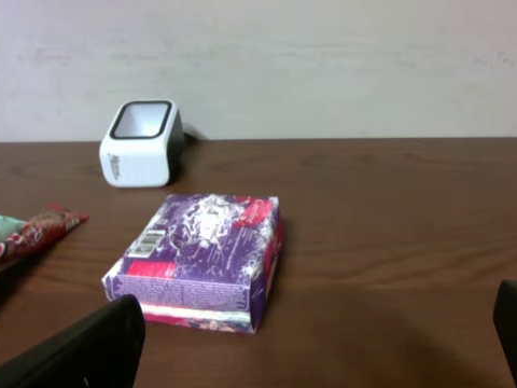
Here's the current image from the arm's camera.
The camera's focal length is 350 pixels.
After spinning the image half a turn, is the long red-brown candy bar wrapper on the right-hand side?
yes

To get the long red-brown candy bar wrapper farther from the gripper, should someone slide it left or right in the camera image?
left

